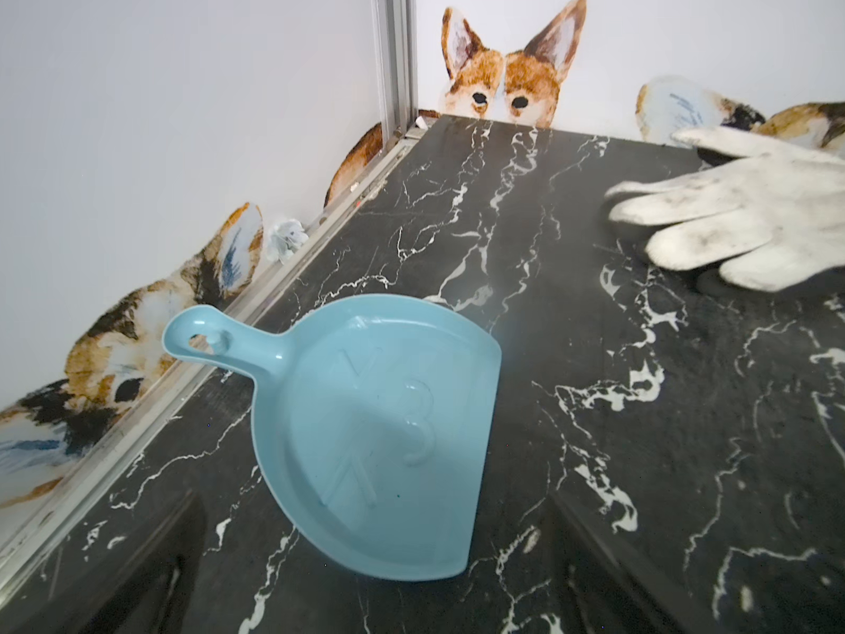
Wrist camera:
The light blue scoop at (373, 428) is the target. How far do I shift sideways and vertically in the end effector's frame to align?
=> 3 mm left, then 61 mm down.
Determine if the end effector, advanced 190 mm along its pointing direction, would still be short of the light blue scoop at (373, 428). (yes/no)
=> No.
